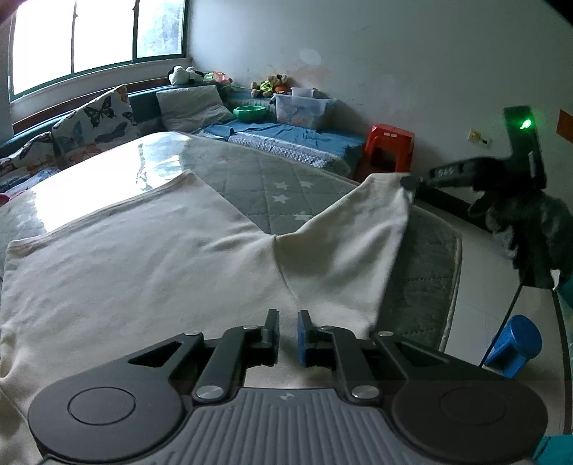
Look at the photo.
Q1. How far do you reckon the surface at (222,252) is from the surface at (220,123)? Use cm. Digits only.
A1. 191.4

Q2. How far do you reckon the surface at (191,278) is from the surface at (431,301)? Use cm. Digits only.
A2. 20.4

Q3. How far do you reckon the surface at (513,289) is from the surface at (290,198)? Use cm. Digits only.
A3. 169.3

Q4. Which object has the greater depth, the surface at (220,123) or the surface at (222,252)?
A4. surface at (220,123)

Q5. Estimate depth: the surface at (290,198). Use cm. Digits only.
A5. 32.6

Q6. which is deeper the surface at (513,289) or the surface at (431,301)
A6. surface at (513,289)

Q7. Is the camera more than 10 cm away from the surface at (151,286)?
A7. Yep

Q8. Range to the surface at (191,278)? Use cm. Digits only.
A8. 20.3

